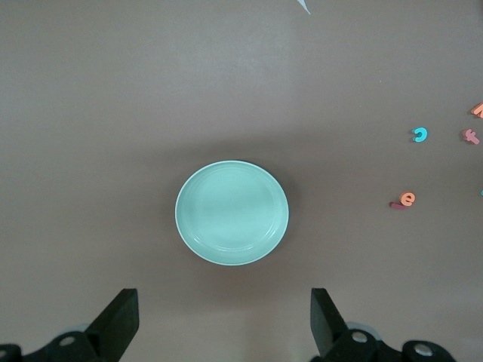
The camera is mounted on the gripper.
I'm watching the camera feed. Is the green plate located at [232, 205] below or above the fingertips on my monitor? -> above
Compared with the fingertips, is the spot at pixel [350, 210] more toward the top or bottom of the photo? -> top
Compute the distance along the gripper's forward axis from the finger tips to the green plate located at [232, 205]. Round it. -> around 36 centimetres
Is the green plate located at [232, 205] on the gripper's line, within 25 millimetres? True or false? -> true
